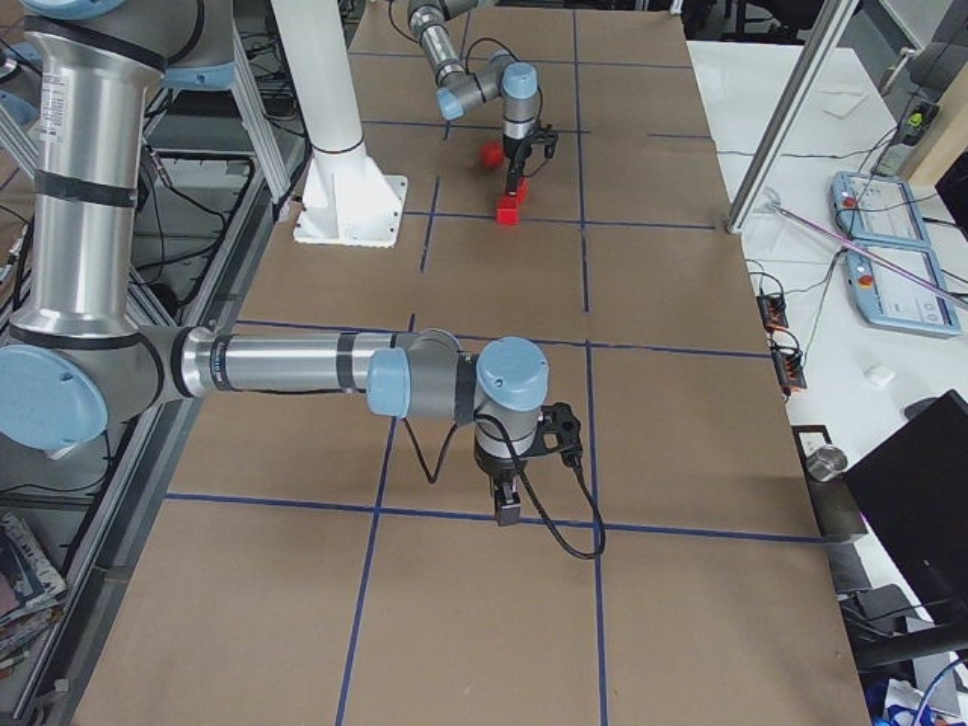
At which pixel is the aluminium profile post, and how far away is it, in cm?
(829, 23), 101.9 cm
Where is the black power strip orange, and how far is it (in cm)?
(772, 307), 138.7 cm
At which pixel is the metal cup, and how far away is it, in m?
(823, 465), 1.085 m
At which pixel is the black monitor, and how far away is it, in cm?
(909, 490), 86.1 cm
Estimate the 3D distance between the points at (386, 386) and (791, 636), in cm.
80.0
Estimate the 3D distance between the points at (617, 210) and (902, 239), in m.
0.792
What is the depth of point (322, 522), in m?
1.010
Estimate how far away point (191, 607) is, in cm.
93.0
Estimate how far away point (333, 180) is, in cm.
133.7
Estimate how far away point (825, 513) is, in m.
1.048
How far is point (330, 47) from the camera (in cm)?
109.4
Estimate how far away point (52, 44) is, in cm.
51.3
